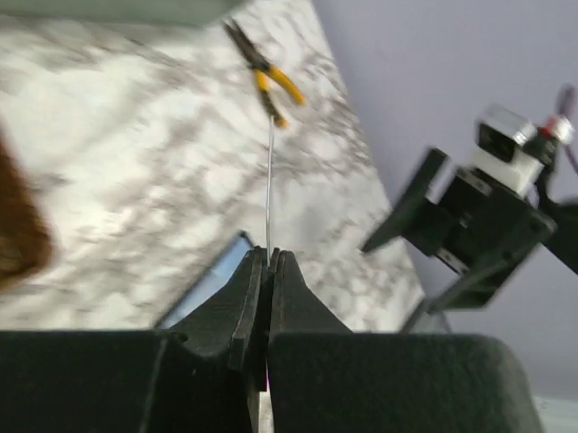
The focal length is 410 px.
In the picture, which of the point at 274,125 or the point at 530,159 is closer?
the point at 530,159

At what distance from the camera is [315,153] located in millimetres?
640

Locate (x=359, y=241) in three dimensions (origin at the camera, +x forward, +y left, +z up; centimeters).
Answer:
(67.9, -11.7, -4.0)

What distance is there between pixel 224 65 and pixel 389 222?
302mm

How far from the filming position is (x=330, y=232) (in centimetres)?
62.0

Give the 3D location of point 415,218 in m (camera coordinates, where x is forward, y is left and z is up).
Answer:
(0.425, -0.131, -0.002)

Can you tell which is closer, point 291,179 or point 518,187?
point 518,187

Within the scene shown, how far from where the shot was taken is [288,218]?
55.4cm

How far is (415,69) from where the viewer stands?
0.715 metres

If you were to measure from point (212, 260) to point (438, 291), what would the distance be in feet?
1.793

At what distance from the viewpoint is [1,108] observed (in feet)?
1.047

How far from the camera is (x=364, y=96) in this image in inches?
30.66

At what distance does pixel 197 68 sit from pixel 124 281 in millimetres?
268

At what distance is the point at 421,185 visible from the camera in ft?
1.308

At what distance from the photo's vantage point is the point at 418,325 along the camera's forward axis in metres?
0.764

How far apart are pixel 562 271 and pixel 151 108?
692mm

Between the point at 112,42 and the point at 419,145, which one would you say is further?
the point at 419,145

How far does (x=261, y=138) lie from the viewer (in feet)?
1.806

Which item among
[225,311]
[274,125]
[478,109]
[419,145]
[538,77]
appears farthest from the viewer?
[419,145]

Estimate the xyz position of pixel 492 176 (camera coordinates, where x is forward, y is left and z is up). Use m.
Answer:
(0.378, -0.188, 0.037)

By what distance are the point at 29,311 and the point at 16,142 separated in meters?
0.132

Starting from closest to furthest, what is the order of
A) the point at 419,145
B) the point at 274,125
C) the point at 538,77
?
the point at 274,125 → the point at 538,77 → the point at 419,145

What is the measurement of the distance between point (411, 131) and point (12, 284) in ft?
2.196
